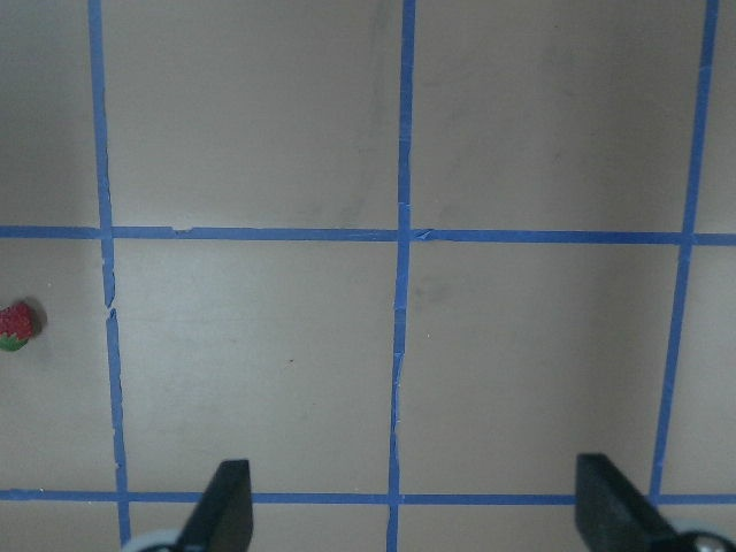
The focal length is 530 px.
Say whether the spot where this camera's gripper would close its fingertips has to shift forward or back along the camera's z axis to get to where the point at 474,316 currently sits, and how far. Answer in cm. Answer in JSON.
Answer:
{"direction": "forward", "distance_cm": 29.3}

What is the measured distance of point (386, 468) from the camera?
47.7 cm

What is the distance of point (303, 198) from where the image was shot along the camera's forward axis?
0.434 metres

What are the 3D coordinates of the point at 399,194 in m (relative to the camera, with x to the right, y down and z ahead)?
(0.025, -0.068, 0.435)

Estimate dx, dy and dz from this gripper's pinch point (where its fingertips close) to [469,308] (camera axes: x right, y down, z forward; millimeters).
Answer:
(73, -32, 292)

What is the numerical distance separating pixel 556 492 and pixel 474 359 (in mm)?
149

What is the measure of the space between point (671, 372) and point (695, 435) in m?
0.066

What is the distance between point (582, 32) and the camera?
414 millimetres

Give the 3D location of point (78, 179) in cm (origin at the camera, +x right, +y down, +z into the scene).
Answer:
(-23.4, -7.9, 42.9)

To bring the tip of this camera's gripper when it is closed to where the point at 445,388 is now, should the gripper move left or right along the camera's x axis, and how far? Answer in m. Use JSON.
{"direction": "right", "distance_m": 0.054}

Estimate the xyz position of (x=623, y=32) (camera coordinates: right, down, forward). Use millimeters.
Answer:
(198, -192, 415)

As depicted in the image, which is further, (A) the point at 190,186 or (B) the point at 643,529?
(A) the point at 190,186

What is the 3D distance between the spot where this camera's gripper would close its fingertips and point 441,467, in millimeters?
340

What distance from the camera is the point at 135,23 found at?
409 millimetres

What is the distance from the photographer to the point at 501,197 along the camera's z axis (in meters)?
0.436

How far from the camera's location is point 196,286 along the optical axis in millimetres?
446

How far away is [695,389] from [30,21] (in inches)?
24.60

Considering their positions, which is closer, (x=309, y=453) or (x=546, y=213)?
(x=546, y=213)

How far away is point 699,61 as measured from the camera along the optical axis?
0.419 meters

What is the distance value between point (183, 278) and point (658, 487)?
0.460 metres

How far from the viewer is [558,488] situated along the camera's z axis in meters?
0.482

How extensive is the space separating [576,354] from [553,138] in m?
0.184

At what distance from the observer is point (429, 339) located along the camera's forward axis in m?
0.456

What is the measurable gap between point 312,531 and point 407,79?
0.402 m

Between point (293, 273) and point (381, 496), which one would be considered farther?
point (381, 496)
